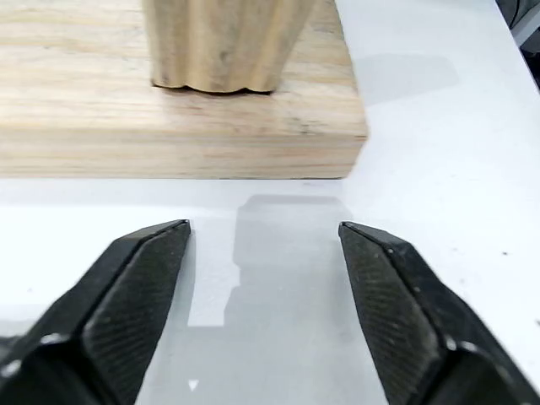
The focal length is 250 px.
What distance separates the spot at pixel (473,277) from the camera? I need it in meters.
I'd say 0.106 m.

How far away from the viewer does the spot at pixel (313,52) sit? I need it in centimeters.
It's 10.4 cm away.

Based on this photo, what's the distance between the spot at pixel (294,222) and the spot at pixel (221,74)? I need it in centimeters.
About 6.1 cm, straight-line.

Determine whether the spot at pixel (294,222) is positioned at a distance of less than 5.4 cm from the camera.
No.

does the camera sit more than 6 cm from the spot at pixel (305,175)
Yes.

